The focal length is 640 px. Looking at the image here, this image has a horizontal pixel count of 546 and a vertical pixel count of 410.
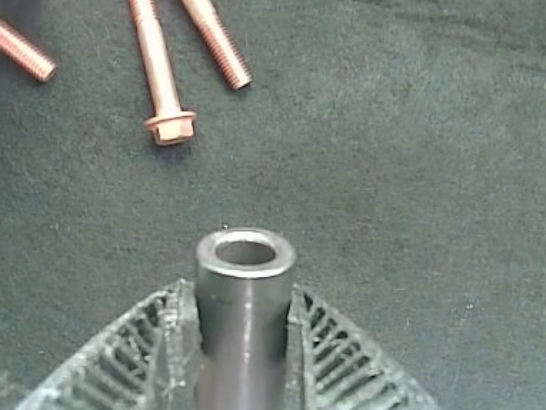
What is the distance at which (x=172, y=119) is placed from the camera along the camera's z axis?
0.832 ft

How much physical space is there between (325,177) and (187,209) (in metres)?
0.058

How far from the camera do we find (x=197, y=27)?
260 mm

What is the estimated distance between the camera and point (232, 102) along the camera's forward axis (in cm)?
26.3

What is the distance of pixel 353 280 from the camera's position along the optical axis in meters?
0.270

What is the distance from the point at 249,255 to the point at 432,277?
154 mm

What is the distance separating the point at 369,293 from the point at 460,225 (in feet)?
0.158

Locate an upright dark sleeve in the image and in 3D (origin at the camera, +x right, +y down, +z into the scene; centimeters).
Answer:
(245, 345), at (-0.6, 2.8, 12.7)

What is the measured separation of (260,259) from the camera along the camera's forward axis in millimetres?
136

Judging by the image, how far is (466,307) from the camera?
273mm

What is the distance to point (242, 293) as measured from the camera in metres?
0.123

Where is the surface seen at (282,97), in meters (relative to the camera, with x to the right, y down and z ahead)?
(0.004, -0.044, 0.264)

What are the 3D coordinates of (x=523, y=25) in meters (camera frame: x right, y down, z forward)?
(0.104, -0.075, 0.269)

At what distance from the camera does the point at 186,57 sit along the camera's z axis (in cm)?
26.0

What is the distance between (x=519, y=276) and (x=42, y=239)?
0.199 meters

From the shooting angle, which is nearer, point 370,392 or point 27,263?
point 370,392

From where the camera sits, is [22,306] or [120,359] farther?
[22,306]
